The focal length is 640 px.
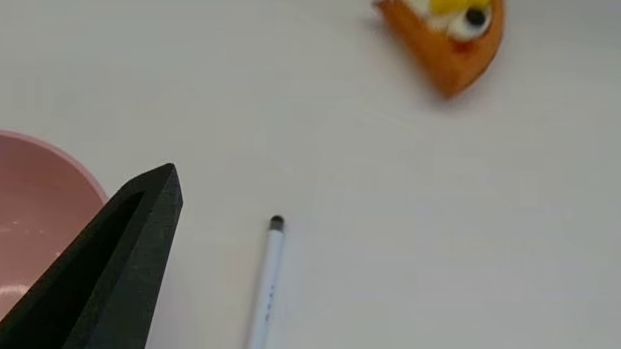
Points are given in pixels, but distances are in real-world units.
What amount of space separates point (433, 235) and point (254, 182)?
112 millimetres

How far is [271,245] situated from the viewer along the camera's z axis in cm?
36.5

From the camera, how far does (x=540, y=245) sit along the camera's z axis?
14.74 inches

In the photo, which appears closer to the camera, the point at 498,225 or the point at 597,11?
the point at 498,225

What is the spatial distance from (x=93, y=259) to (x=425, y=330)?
27.1cm

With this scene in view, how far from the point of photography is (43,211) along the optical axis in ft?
1.154

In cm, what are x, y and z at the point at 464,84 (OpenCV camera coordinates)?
(9.8, -5.7, 40.7)

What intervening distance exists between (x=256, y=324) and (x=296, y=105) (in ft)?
0.484

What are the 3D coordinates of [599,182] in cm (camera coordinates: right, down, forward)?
(18.4, 0.5, 39.7)

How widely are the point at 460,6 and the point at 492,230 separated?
13.9 cm

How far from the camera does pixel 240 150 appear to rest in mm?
401

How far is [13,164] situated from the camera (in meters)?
0.332

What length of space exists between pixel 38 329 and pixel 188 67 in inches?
13.96

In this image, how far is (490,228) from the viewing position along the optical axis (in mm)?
379

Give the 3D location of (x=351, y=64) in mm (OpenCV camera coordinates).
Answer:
(29, -73, 437)

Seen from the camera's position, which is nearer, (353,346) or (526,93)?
(353,346)

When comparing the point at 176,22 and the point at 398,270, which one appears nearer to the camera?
the point at 398,270

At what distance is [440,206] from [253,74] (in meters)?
0.150

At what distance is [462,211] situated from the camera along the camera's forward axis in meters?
0.385

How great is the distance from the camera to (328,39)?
1.466 ft

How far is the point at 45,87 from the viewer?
41.9 cm
